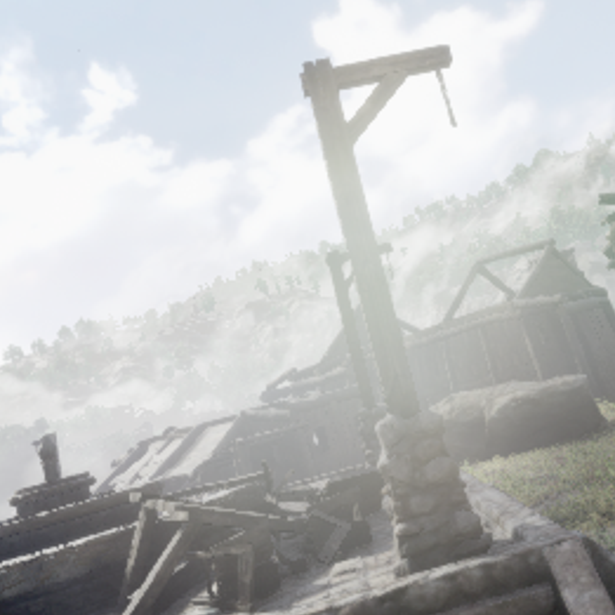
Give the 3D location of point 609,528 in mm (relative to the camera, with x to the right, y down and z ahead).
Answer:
(5033, 3569, 12708)

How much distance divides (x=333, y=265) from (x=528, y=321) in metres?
19.5

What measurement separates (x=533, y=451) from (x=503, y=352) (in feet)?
34.5

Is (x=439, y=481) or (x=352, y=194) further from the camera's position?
(x=352, y=194)

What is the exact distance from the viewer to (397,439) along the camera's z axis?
22.1 feet

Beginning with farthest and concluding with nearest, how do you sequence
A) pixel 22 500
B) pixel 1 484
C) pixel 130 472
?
pixel 1 484
pixel 130 472
pixel 22 500

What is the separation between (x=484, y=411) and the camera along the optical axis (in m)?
26.2

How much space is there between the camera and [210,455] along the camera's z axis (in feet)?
88.9

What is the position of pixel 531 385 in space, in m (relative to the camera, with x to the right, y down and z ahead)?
(7.86, 2.57, 26.16)

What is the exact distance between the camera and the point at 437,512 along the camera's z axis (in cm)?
665

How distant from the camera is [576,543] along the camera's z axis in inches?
230

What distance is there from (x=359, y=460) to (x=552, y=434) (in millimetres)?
7816

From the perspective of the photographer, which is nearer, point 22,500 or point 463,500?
point 463,500

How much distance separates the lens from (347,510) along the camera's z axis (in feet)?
32.6

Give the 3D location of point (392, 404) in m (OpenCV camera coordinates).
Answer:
(0.80, 0.83, 6.97)

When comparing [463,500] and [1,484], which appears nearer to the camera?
[463,500]

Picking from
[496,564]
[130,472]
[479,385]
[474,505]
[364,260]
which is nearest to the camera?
[496,564]

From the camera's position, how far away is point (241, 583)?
282 inches

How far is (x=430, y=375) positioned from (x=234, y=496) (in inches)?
1137

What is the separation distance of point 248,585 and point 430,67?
5.17 m

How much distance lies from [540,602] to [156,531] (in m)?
5.33

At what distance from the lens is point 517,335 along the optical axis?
114 feet

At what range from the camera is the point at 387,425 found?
6.81m
